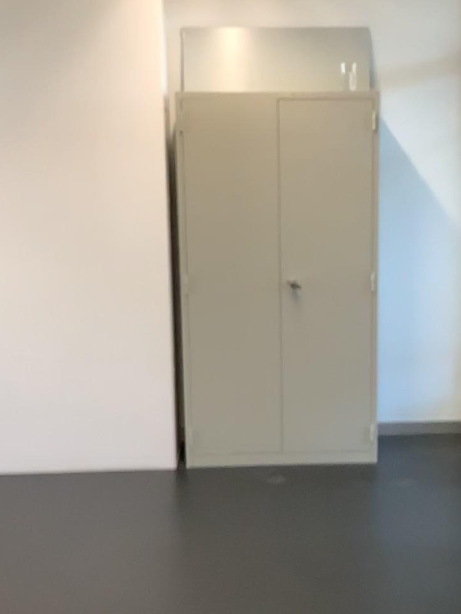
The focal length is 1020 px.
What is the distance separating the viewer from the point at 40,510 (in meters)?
4.66

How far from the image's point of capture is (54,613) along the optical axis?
3597 millimetres

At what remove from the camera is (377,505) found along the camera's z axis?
15.4ft

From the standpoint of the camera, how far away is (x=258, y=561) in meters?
4.02

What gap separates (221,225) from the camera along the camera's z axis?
16.5 ft

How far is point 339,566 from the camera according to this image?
396cm

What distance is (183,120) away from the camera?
199 inches

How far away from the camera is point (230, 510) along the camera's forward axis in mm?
4653

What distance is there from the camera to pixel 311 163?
16.4 ft
